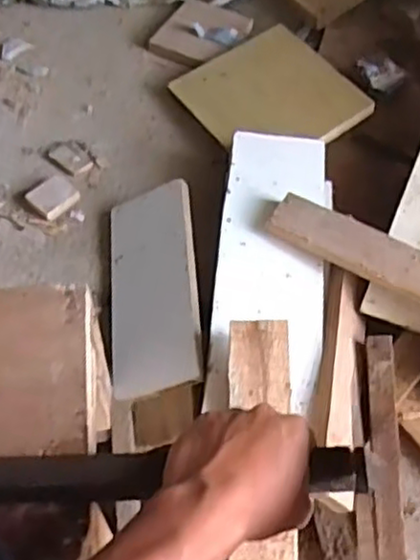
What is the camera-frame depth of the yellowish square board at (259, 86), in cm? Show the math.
Edge pixels: (168, 84), (374, 107)
Real size across the view ≈ 28.6 cm
Size in the image = √((374 − 168)² + (107 − 84)²) = 207 px
Focal length ≈ 700 px
Distance = focal length × real size ÷ size in the image = 700 × 28.6 ÷ 207 = 96.7 cm
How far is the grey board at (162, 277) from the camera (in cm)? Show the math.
Edge pixels: (148, 190), (157, 393)
Real size across the view ≈ 22.5 cm
Size in the image = √((157 − 148)² + (393 − 190)²) = 203 px
Distance = focal length × real size ÷ size in the image = 700 × 22.5 ÷ 203 = 77.6 cm
